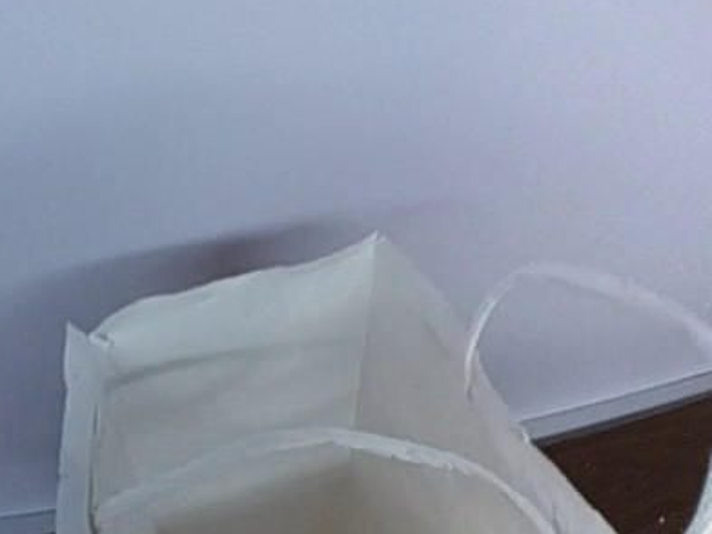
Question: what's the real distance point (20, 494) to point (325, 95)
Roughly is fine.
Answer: 0.35 m

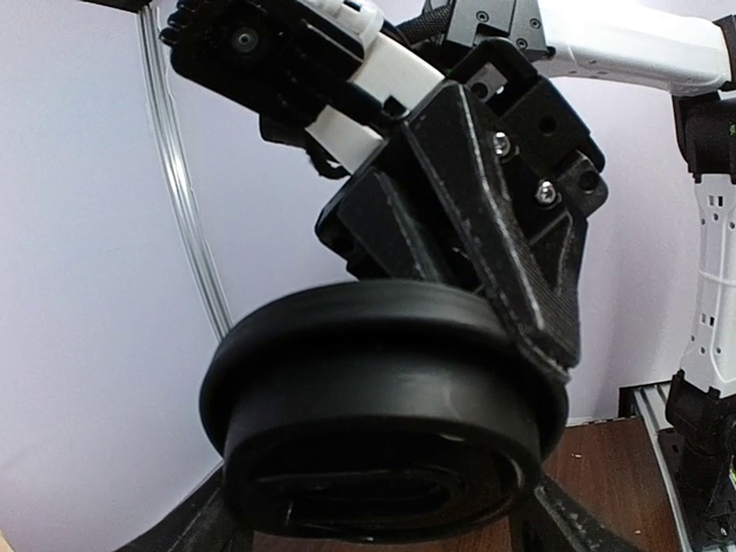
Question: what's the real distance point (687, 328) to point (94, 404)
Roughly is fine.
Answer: 0.92 m

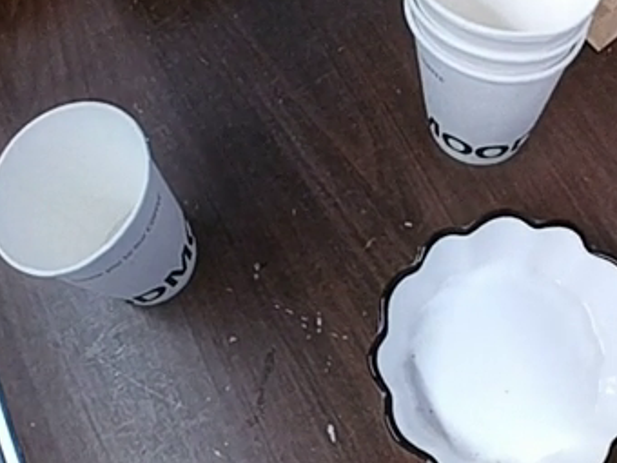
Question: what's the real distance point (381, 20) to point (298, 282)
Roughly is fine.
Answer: 0.19 m

